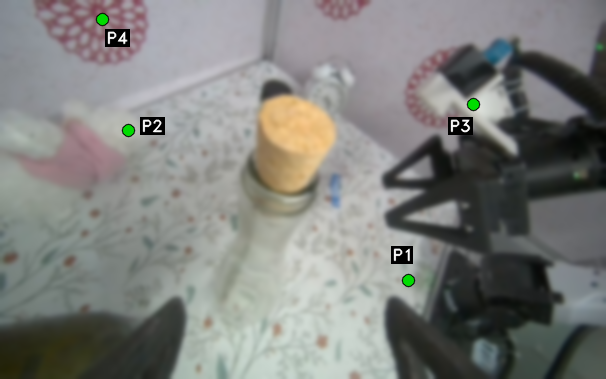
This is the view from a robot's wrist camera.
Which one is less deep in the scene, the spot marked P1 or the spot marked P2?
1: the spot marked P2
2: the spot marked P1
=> 1
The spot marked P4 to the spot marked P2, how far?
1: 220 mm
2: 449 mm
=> 1
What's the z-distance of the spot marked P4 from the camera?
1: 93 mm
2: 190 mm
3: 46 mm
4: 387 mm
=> 4
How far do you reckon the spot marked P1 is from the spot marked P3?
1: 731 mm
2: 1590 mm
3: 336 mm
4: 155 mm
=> 3
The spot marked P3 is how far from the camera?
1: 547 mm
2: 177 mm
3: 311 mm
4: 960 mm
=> 2
